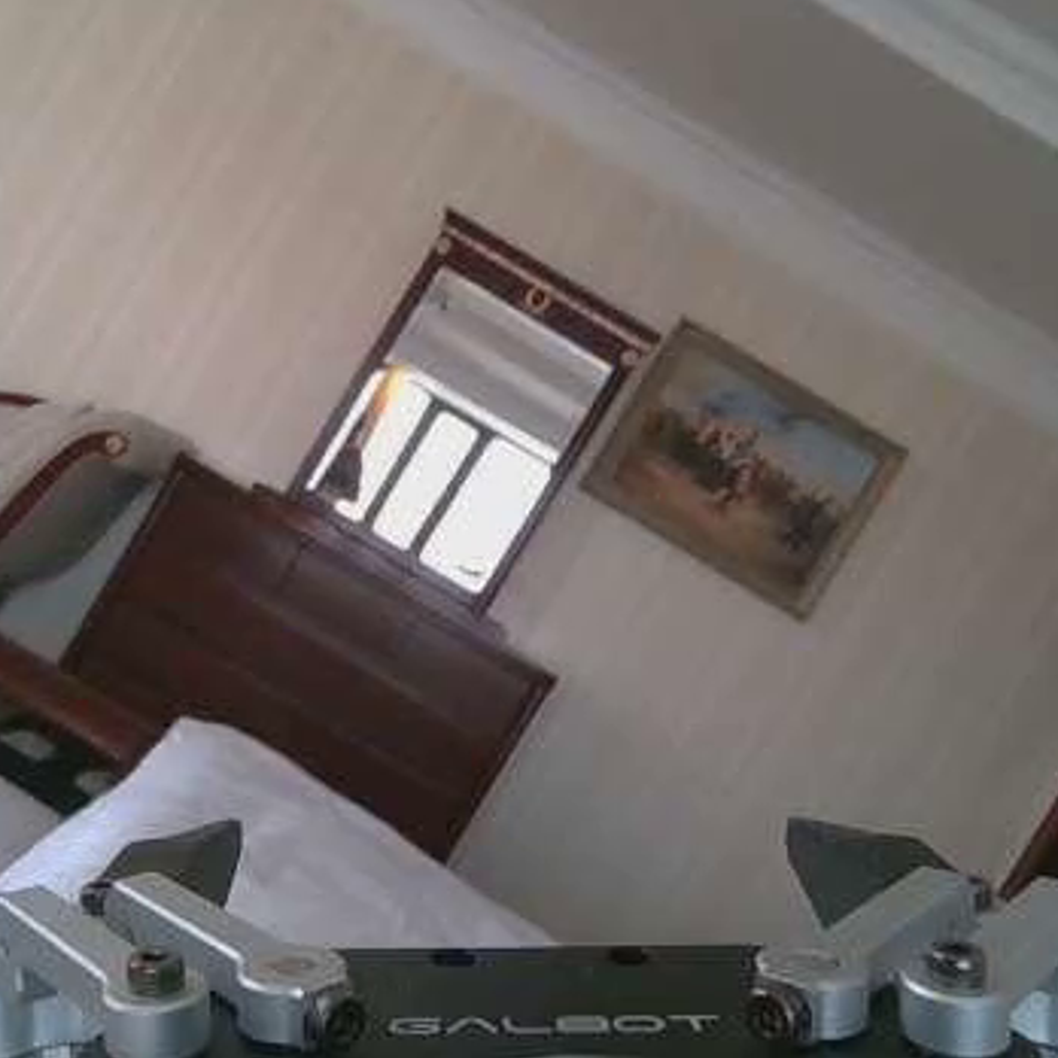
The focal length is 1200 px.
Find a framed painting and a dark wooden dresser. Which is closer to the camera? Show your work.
Framed painting: at (743, 460), depth: about 365.2 cm
Dark wooden dresser: at (302, 679), depth: about 319.3 cm
Comparison: 319.3 < 365.2
Closer: dark wooden dresser
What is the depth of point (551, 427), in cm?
361.6
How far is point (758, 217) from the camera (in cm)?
363.1
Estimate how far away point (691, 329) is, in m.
3.643
